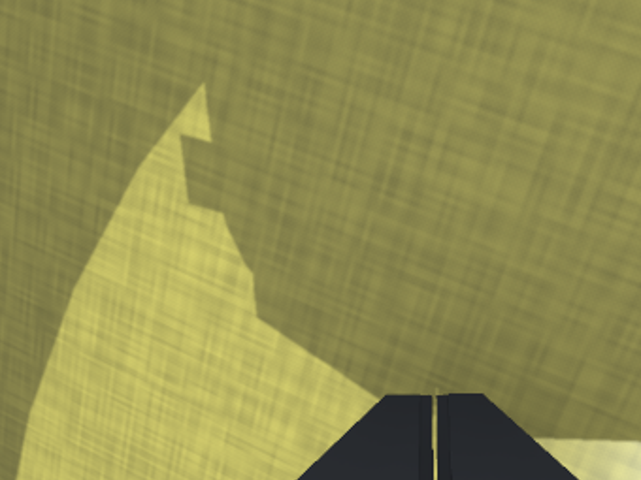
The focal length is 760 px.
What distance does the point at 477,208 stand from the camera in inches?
4.89

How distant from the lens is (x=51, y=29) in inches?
5.95

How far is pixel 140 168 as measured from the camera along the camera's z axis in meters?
0.15

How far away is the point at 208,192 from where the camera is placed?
0.480ft

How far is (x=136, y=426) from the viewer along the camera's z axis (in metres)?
0.17

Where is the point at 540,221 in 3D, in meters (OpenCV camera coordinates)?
(0.036, -0.003, 0.120)

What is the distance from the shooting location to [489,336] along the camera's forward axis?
0.13 m

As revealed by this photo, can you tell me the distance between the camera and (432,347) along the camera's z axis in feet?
0.44

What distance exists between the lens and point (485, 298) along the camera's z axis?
12.8cm

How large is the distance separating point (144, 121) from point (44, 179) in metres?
0.03

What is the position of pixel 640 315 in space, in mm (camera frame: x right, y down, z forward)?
(52, 12, 117)

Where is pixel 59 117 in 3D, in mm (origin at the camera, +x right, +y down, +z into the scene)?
(-50, -23, 156)

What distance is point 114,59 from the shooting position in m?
0.15
